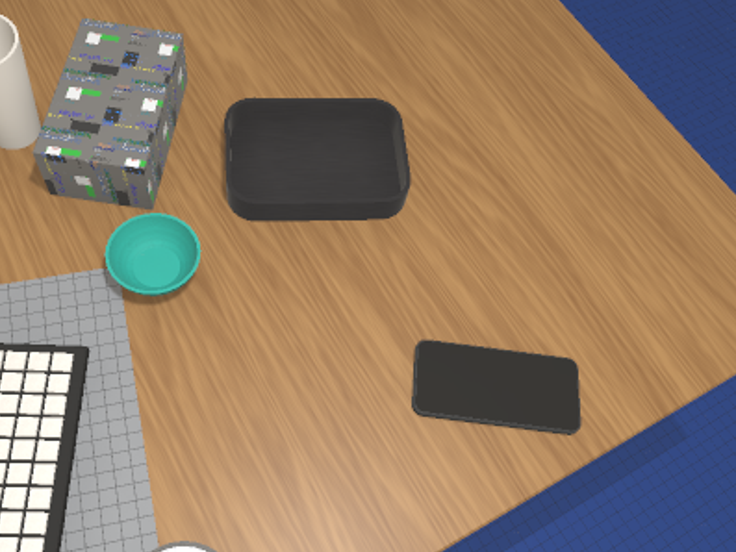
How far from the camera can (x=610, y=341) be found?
692 mm

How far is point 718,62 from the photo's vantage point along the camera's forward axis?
2209 mm

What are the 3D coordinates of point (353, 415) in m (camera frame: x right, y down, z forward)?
(-0.014, 0.122, 0.619)

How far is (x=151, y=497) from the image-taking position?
56.0 cm

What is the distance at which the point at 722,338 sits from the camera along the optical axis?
71.2 centimetres

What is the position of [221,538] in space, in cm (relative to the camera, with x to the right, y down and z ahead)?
(-11.6, 20.8, 55.3)

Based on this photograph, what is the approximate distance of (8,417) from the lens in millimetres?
558

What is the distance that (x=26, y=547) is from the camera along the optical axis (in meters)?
0.512

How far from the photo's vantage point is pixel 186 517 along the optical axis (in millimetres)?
557

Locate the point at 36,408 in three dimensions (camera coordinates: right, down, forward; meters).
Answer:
(-0.270, 0.107, 0.565)

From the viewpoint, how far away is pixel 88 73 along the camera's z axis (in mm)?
683

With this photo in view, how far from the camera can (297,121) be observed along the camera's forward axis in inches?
30.19
